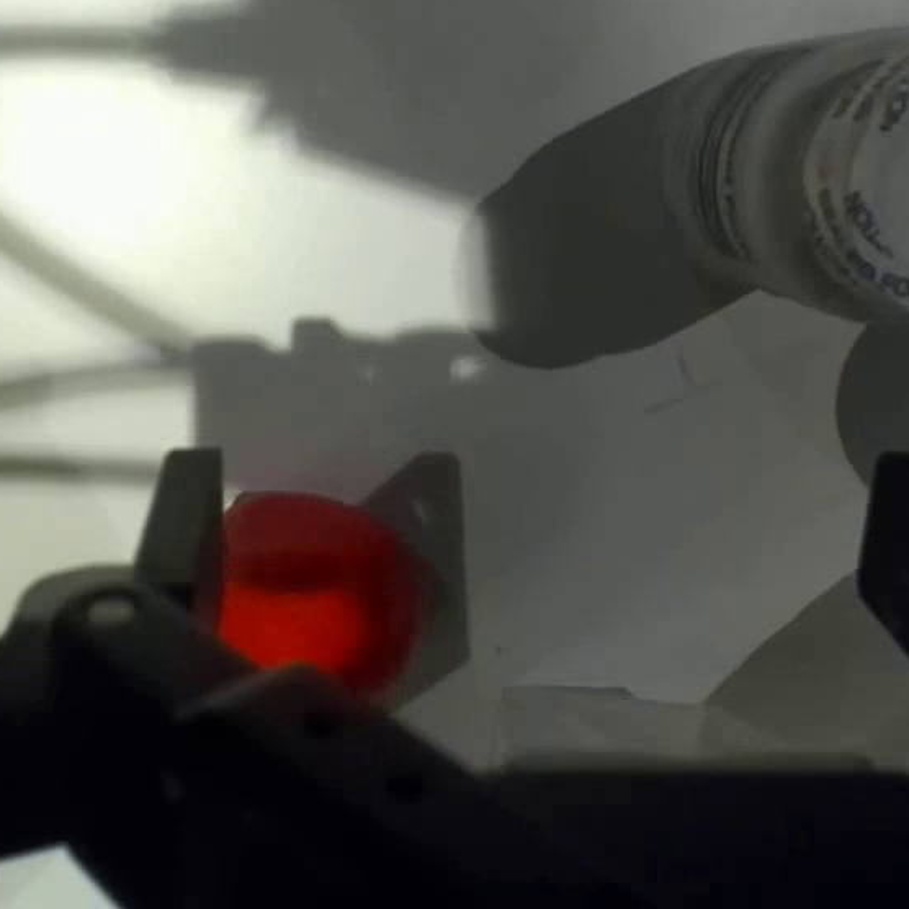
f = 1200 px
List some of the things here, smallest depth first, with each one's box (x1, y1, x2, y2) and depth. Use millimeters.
red ball: [217, 494, 420, 695], 217 mm
clear plastic bag: [494, 687, 778, 767], 266 mm

